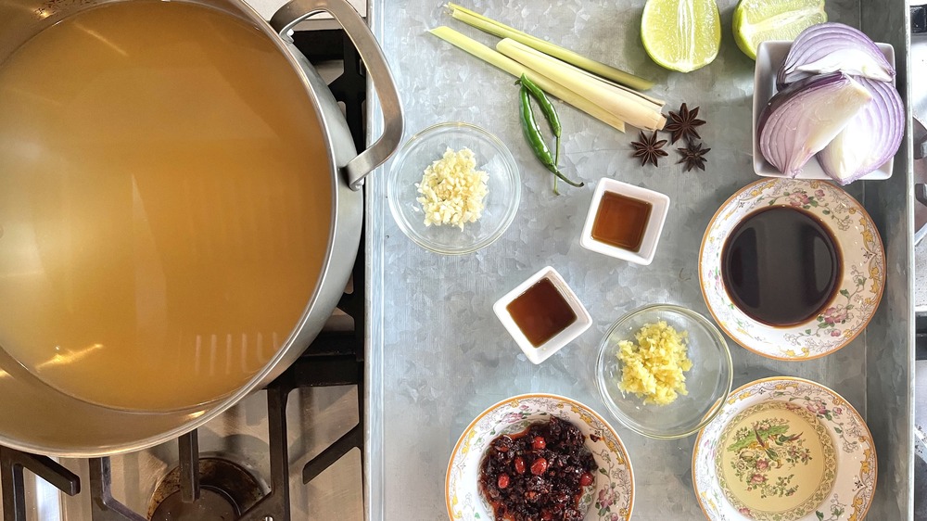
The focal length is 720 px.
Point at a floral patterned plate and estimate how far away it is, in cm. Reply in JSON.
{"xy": [847, 292], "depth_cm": 50.0}
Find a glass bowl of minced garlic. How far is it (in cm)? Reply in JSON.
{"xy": [664, 371], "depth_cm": 48.9}
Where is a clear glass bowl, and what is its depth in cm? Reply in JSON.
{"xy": [485, 161], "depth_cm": 50.7}
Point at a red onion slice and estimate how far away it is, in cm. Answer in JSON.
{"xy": [833, 55], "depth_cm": 45.3}
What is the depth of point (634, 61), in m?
0.511
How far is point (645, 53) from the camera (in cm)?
51.2
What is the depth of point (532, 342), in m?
0.498
